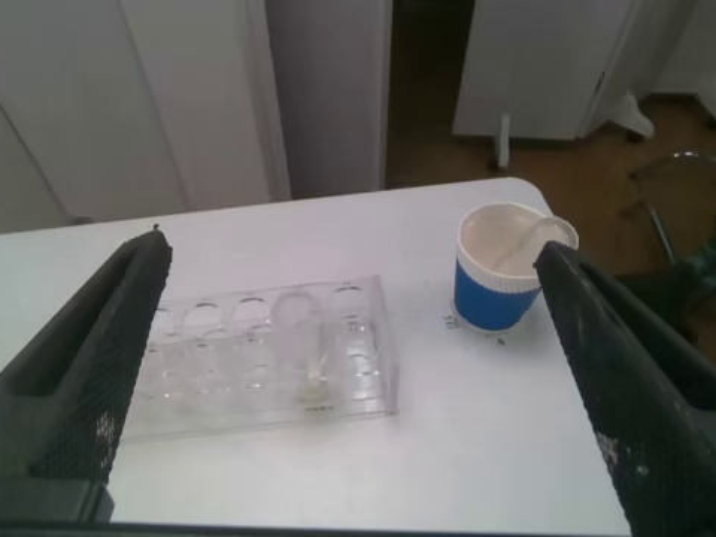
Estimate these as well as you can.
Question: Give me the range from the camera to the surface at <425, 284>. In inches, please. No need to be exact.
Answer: Maybe 18in.

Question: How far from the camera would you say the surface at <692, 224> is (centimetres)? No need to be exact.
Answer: Close to 146cm.

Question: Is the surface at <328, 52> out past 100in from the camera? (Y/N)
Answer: N

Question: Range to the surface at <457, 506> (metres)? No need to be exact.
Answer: 0.33m, roughly.

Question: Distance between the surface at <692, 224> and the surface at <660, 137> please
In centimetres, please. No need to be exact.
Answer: I get 39cm.

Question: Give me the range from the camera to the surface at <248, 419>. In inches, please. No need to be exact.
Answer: It's 14in away.

